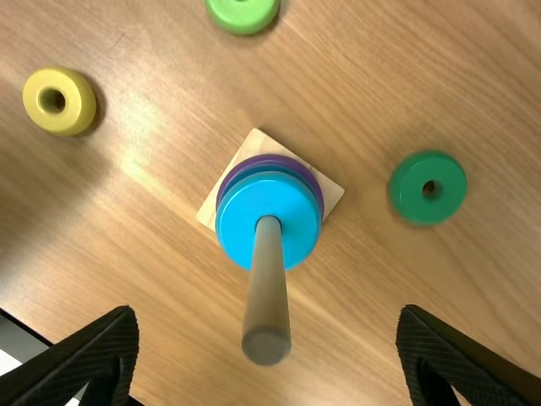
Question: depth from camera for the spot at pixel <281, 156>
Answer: Measured from the camera, the spot at pixel <281, 156> is 9.1 inches away.

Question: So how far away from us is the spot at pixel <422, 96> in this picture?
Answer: The distance between the lens and the spot at pixel <422, 96> is 9.9 inches.

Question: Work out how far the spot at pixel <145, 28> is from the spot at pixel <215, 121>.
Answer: The straight-line distance between the spot at pixel <145, 28> and the spot at pixel <215, 121> is 3.3 inches.

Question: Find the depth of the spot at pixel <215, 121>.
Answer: The camera's distance to the spot at pixel <215, 121> comes out to 10.1 inches.

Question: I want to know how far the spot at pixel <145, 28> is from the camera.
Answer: The camera is separated from the spot at pixel <145, 28> by 9.5 inches.

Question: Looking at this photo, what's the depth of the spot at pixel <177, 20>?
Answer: The spot at pixel <177, 20> is at a depth of 9.4 inches.

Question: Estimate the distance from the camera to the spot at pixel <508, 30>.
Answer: The camera's distance to the spot at pixel <508, 30> comes out to 9.5 inches.

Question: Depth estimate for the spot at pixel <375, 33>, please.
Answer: The depth at the spot at pixel <375, 33> is 9.5 inches.

